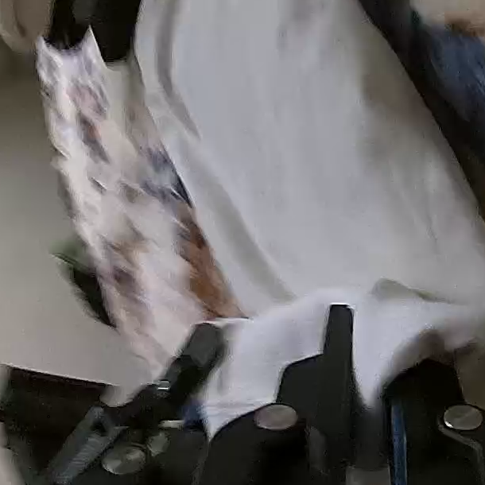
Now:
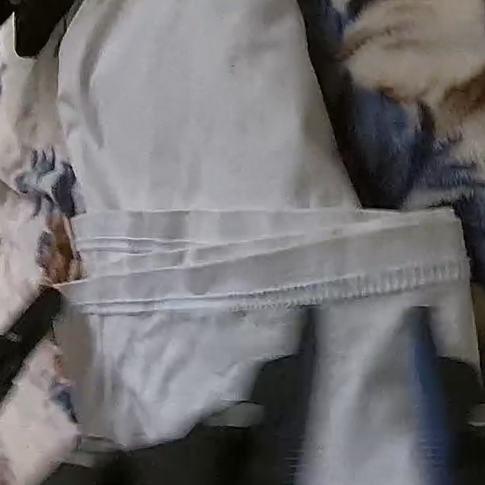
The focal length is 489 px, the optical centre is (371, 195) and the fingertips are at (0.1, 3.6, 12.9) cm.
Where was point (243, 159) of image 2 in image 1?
[315, 136]
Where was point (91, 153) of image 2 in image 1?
[190, 146]
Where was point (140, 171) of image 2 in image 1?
[233, 158]
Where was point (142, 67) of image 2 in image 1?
[207, 58]
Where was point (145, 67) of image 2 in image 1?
[209, 58]
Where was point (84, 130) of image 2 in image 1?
[179, 126]
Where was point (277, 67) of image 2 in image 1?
[328, 31]
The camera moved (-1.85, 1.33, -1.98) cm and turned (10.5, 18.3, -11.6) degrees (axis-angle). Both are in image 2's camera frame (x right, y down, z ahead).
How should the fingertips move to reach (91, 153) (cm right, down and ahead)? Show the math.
In image 1: (190, 146)
Lens distortion: too large to triangulate
Depth: about 24.0 cm
Right of the camera: about -15.6 cm
Down from the camera: about -2.4 cm
Offset = (right, down, depth) - fingertips = (-15.6, -2.4, 24.0) - (0.1, 3.6, 12.9) = (-15.7, -6.0, 11.1) cm
Between the fingers? no
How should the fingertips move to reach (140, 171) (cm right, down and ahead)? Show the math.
In image 1: (233, 158)
Lens distortion: too large to triangulate
Depth: about 21.3 cm
Right of the camera: about -11.0 cm
Down from the camera: about -1.1 cm
Offset = (right, down, depth) - fingertips = (-11.0, -1.1, 21.3) - (0.1, 3.6, 12.9) = (-11.1, -4.7, 8.4) cm
Between the fingers? no
